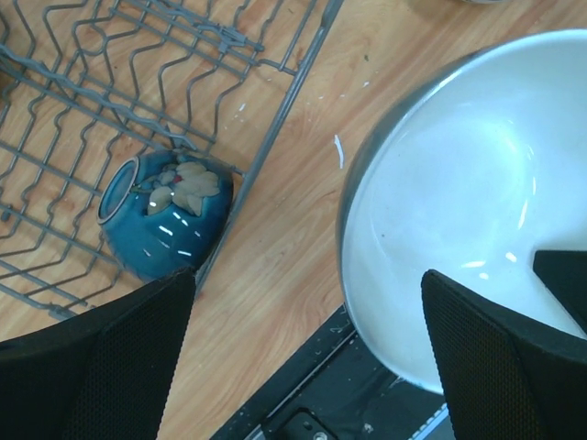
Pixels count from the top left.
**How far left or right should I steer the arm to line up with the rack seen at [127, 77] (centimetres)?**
Around 19 cm to the left.

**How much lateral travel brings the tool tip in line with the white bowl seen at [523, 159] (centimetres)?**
Looks like 11 cm to the right.

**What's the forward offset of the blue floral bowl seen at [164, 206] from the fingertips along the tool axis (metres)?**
0.11 m.

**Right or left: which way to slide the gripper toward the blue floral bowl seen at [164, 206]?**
I'd say left.

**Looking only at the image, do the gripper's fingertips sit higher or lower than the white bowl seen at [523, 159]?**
In the image, the gripper's fingertips appear lower than the white bowl seen at [523, 159].

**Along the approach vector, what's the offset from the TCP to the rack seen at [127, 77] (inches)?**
It's 11 in.

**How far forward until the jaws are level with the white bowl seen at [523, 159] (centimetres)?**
8 cm or so.

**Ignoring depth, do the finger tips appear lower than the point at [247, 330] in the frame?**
No.

